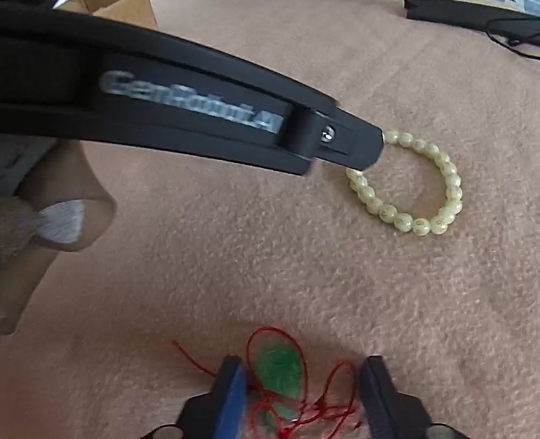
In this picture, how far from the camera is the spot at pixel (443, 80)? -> 21.3 cm.
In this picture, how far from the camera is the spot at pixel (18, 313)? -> 9.1 cm.
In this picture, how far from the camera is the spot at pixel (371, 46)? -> 24.8 cm.
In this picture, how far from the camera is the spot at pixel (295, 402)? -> 10.9 cm.
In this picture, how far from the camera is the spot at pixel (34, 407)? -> 11.9 cm.
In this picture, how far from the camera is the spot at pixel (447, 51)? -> 23.9 cm.
